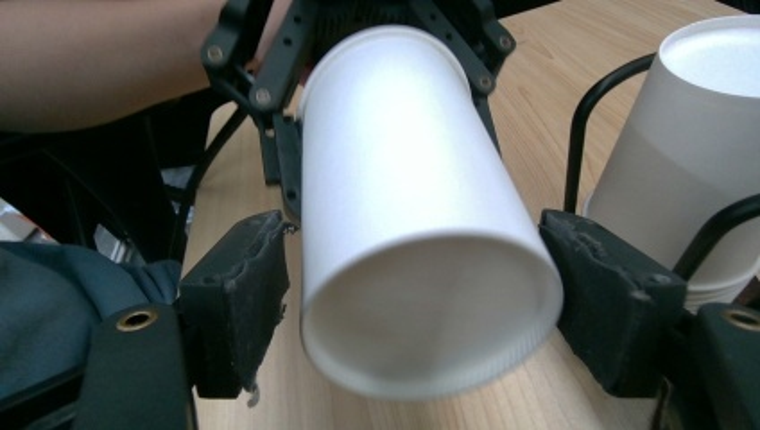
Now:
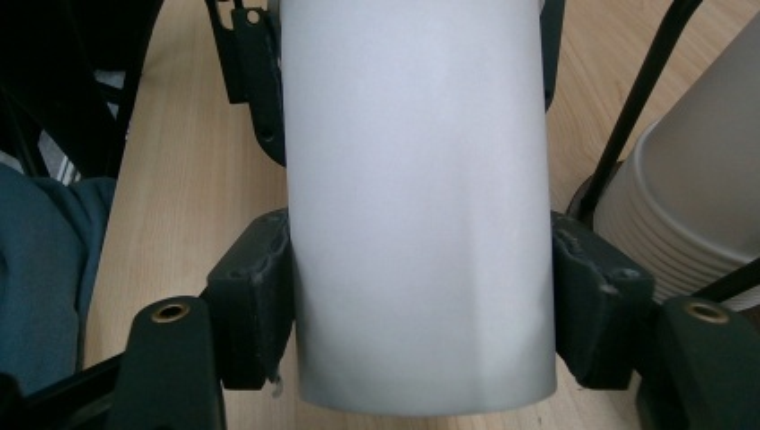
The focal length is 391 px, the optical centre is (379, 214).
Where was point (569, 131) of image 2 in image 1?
[548, 196]
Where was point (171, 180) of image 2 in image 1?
hidden
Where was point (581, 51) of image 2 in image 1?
[554, 130]
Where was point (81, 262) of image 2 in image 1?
hidden
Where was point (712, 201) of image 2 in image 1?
[631, 242]
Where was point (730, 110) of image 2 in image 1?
[623, 179]
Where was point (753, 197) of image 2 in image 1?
[653, 237]
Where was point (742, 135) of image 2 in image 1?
[634, 195]
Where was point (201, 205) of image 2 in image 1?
hidden
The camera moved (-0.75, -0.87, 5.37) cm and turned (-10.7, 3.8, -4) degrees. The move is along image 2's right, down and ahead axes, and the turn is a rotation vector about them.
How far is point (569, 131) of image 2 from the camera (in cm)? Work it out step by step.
Same point in image 1: (548, 196)
Lens distortion: small
Corrected for the turn = (548, 196) rotated by (10.7, -3.8, 4) degrees = (525, 134)
Shift in x = 525 - 569 = -44 px
Pixels from centre = 525 - 379 = 146 px
Depth = (focal length * move right - pixels from centre * move ahead) / shift = (391 * (-0.75) - 146 * 5.37) / (-44) = (-293.25 - 784.02) / (-44) = -1077.27 / (-44) = 24.5 cm
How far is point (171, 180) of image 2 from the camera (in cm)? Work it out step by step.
Same point in image 1: hidden, so can't triangulate
Depth by eye: about 26.5 cm
